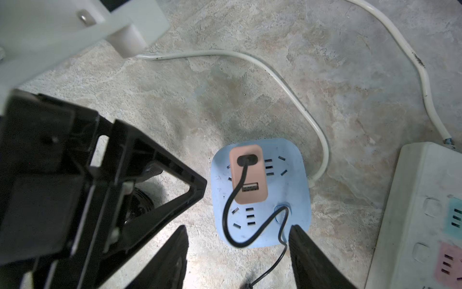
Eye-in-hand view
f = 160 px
Input: After swapping the pink charger with the white power strip, is the pink charger on the left or right side of the white power strip, as seen by the camera?
Output: right
Input: Someone sharing the camera's viewpoint is told to glance toward the white power strip. With 12 o'clock straight ahead, should they glance nearer 3 o'clock or 9 o'clock?
Output: 3 o'clock
